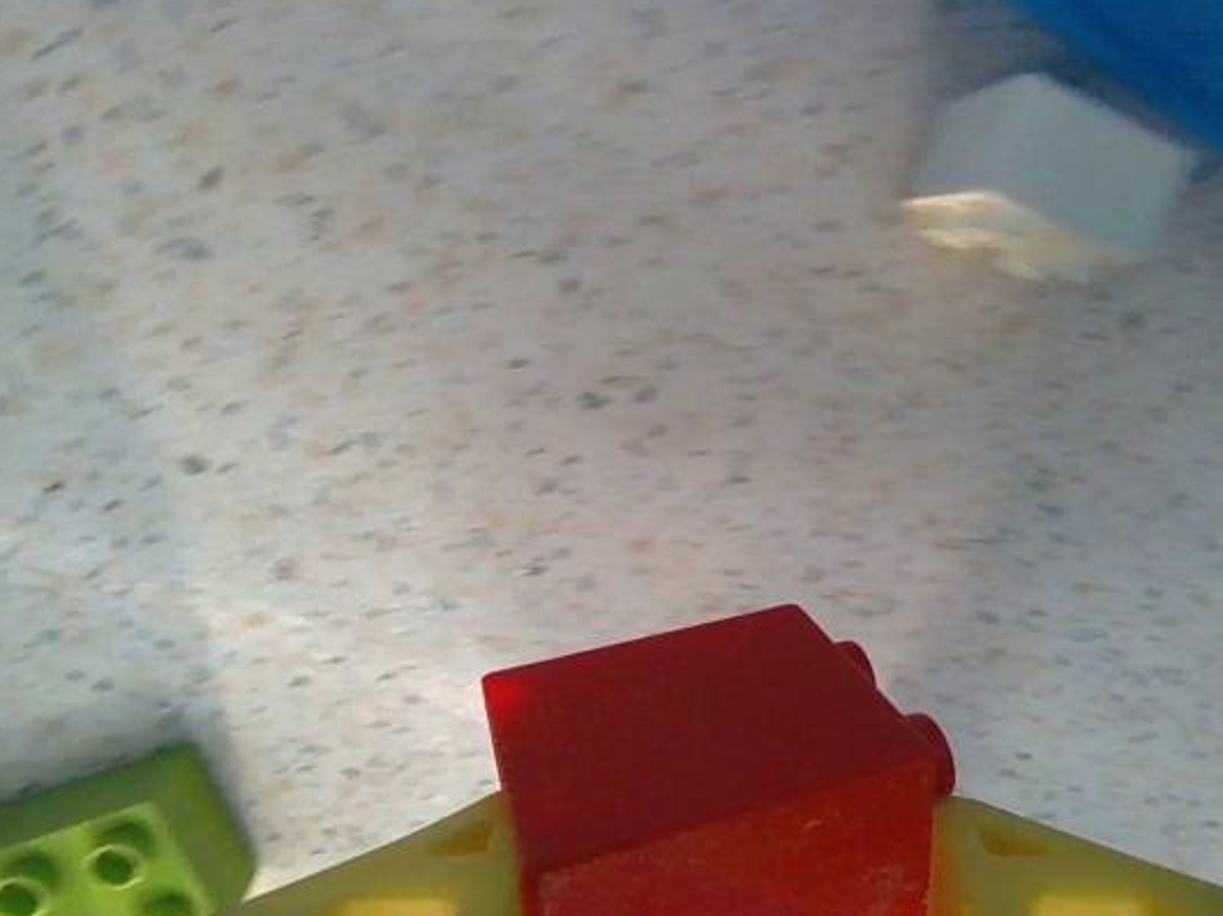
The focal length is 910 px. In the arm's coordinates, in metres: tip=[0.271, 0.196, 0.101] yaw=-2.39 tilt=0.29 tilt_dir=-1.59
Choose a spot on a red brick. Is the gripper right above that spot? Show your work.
Red brick: pixel (704, 850)
Spot straight below the gripper: (741, 847)
Error right in the image: about -0.006 m
Error up in the image: about 0.008 m
Image right, in the arm's axes = (cos(yaw), sin(yaw)) = (cos(-2.39), sin(-2.39)) = (-0.731, -0.683)
Image up, in the arm's axes = (-sin(yaw), cos(yaw)) = (0.683, -0.731)
Move = error right * image right + error up * image up = -0.006 * (-0.731, -0.683) + 0.008 * (0.683, -0.731) = (0.010, -0.002) m
New position = tip + move = (0.271, 0.196) + (0.010, -0.002) = (0.281, 0.194) m
Length of the move = sqrt(0.010^2 + (-0.002)^2) = 0.010 m
Lined up (within 0.02 m)? 0.010 < 0.02, so yes
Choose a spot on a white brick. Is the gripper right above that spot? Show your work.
White brick: pixel (1044, 174)
Spot straight below the gripper: (741, 847)
Error right in the image: about 0.061 m
Error up in the image: about 0.071 m
Image right, in the arm's axes = (cos(yaw), sin(yaw)) = (cos(-2.39), sin(-2.39)) = (-0.731, -0.683)
Image up, in the arm's axes = (-sin(yaw), cos(yaw)) = (0.683, -0.731)
Move = error right * image right + error up * image up = 0.061 * (-0.731, -0.683) + 0.071 * (0.683, -0.731) = (0.004, -0.094) m
New position = tip + move = (0.271, 0.196) + (0.004, -0.094) = (0.275, 0.102) m
Length of the move = sqrt(0.004^2 + (-0.094)^2) = 0.094 m
Lined up (within 0.02 m)? 0.094 >= 0.02, so no
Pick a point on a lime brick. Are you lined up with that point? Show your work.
Lime brick: pixel (88, 873)
Spot straight below the gripper: (741, 847)
Error right in the image: about -0.099 m
Error up in the image: about -0.040 m
Image right, in the arm's axes = (cos(yaw), sin(yaw)) = (cos(-2.39), sin(-2.39)) = (-0.731, -0.683)
Image up, in the arm's axes = (-sin(yaw), cos(yaw)) = (0.683, -0.731)
Move = error right * image right + error up * image up = -0.099 * (-0.731, -0.683) + (-0.040) * (0.683, -0.731) = (0.045, 0.097) m
New position = tip + move = (0.271, 0.196) + (0.045, 0.097) = (0.316, 0.293) m
Length of the move = sqrt(0.045^2 + 0.097^2) = 0.107 m
Lined up (within 0.02 m)? 0.107 >= 0.02, so no
